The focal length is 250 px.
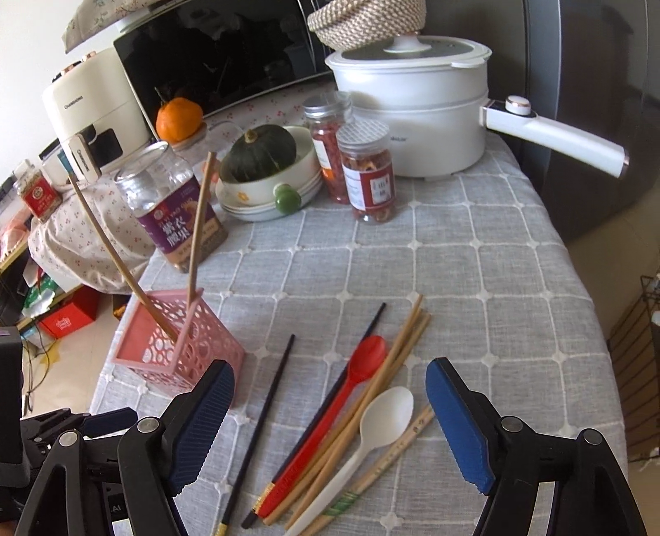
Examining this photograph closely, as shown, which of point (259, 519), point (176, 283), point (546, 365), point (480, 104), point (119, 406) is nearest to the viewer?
point (259, 519)

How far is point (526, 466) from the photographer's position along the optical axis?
0.053 metres

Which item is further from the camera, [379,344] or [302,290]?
[302,290]

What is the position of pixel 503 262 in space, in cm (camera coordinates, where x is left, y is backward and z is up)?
(-18.9, -29.8, 1.7)

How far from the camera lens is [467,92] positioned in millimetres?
299

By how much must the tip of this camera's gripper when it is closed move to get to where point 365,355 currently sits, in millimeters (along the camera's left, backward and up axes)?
(-29, -134, -33)

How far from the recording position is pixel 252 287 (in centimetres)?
35.6

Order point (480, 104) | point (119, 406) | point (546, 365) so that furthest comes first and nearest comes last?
point (480, 104)
point (119, 406)
point (546, 365)

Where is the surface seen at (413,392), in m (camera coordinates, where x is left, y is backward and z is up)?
(-0.069, -0.240, -0.098)

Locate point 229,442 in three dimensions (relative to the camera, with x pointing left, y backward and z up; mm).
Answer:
(94, -239, -152)

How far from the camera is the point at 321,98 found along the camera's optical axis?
1.066 ft

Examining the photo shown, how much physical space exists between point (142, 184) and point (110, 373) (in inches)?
9.86

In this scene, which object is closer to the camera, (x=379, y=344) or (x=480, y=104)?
(x=379, y=344)

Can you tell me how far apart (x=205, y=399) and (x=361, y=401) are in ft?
0.592

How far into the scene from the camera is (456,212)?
35.9 centimetres

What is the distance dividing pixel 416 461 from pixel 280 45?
64.6 centimetres

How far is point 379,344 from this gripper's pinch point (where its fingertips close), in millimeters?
144

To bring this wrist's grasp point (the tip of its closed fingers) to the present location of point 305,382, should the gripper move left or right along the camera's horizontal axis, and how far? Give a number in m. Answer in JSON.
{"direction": "left", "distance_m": 0.026}

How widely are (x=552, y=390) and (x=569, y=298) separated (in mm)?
107

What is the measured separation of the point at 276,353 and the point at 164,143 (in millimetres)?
301

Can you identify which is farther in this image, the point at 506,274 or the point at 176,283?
the point at 176,283

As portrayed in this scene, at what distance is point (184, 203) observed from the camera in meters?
0.348

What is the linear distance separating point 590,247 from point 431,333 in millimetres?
707

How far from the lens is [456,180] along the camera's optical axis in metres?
0.397

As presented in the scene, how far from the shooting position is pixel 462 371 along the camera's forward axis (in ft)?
0.786

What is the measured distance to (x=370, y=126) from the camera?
30.6 cm

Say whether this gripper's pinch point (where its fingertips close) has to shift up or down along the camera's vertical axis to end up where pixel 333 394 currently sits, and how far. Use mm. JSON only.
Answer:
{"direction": "down", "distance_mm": 65}
